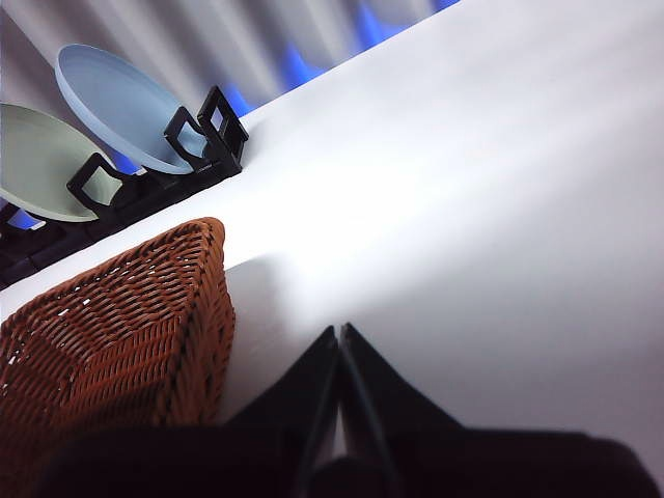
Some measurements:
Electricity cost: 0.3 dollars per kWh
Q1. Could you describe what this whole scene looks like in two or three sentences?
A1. A brown woven basket sits on a pale surface, with a black rack behind it holding a light blue plate and a pale green plate. The view is tilted, and dark gripper fingers show at the bottom edge. Behind the surface there is a pale, rippled backdrop with patches of bright blue.

Q2. Relative to my fingertips, how far to the side is the basket located at (114, 332) in cm?
A2. left by 17.8

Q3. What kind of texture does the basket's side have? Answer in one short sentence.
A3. It has a woven, wicker-like texture.

Q4. How far ahead along the tool axis is the basket located at (114, 332) from the TCP in cm? Leave out the unit.
A4. 21.8

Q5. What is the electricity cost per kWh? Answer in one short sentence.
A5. The electricity cost is 0.3 dollars per kWh.

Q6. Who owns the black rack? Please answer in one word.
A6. Unknown

